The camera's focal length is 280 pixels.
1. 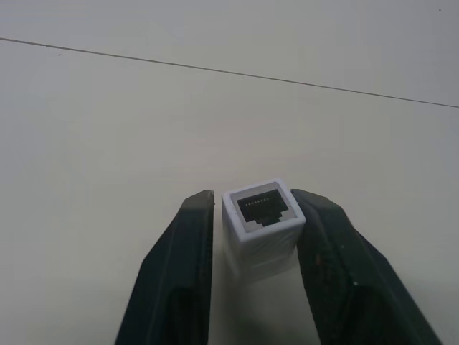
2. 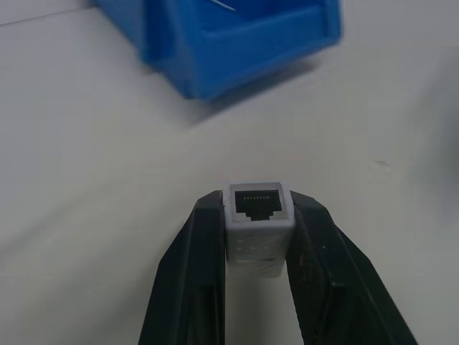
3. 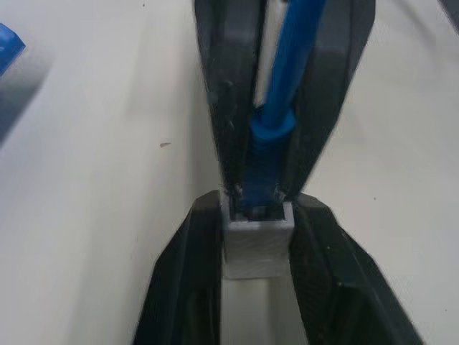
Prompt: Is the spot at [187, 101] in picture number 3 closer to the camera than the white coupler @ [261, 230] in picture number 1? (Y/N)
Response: N

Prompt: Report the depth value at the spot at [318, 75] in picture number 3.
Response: About 5.5 centimetres

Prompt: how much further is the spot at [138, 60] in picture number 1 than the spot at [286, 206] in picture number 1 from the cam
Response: About 10.6 centimetres

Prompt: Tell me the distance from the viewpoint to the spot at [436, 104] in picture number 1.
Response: About 16.7 centimetres

